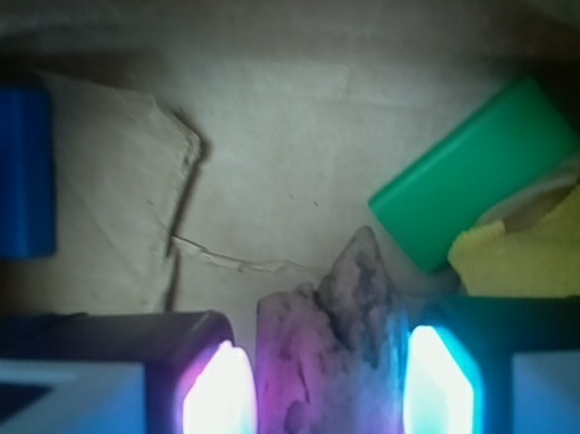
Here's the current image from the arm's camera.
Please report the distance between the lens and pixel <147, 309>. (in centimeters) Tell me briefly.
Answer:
The z-distance from the camera to pixel <147, 309> is 14.4 cm.
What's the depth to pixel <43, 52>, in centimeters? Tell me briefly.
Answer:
The distance from the camera to pixel <43, 52> is 13.9 cm.
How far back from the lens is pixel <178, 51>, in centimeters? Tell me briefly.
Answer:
Seen from the camera, pixel <178, 51> lies at a depth of 13.4 cm.
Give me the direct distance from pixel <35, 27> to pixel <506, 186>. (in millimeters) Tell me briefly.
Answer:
Straight-line distance, pixel <35, 27> to pixel <506, 186>: 161 mm.
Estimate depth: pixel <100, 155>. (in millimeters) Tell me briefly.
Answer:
In camera coordinates, pixel <100, 155> has a depth of 144 mm.
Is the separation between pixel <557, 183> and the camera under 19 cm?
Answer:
Yep.
